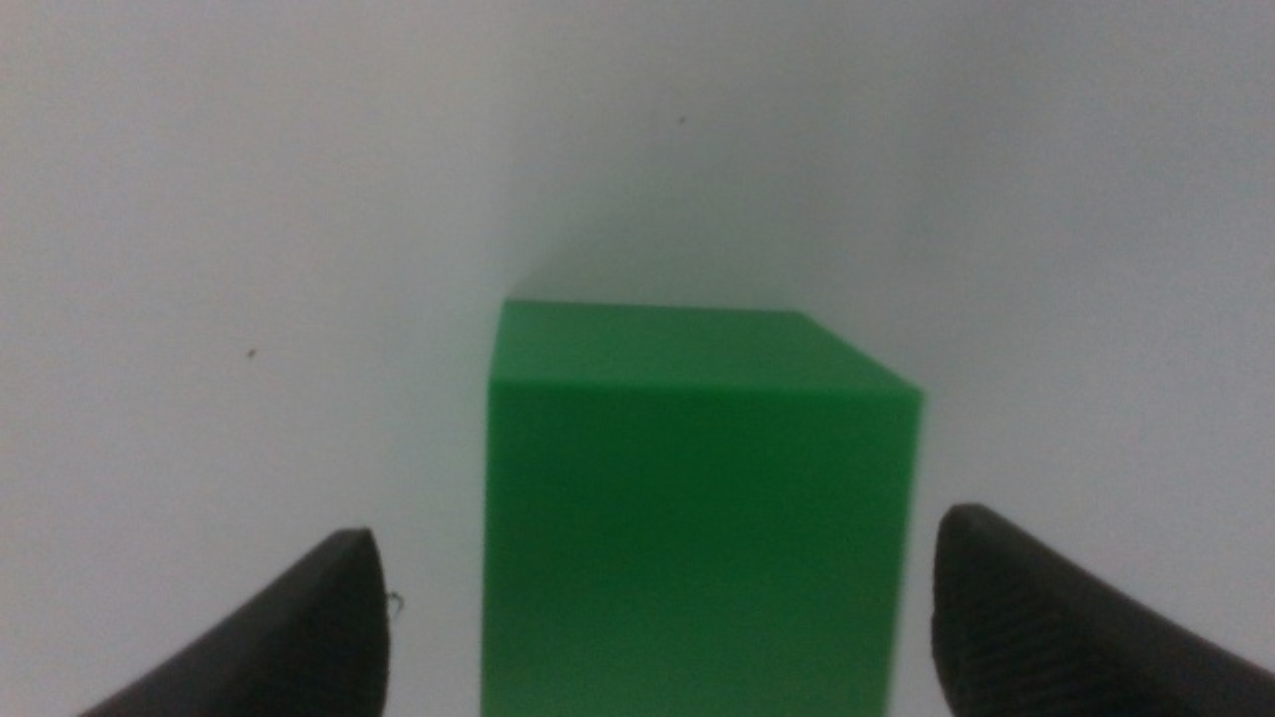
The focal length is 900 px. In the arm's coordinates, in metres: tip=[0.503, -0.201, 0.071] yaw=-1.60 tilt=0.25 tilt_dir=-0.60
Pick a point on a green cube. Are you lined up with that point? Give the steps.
Green cube: at (698, 508)
Where the gripper would land: (675, 579)
Gap right in the picture ≈ 0.001 m
Gap up in the picture ≈ 0.014 m
Picture right, in the arm's axes = (cos(yaw), sin(yaw)) = (cos(-1.60), sin(-1.60)) = (-0.029, -1.000)
Picture up, in the arm's axes = (-sin(yaw), cos(yaw)) = (1.000, -0.029)
Move = gap right × picture right + gap up × picture up = 0.001 × (-0.029, -1.000) + 0.014 × (1.000, -0.029) = (0.014, -0.001) m
New position = tip + move = (0.503, -0.201) + (0.014, -0.001) = (0.517, -0.202) m
Length of the move = √(0.014² + (-0.001)²) = 0.014 m
Lined up (within 0.02 m)? 0.014 < 0.02, so yes
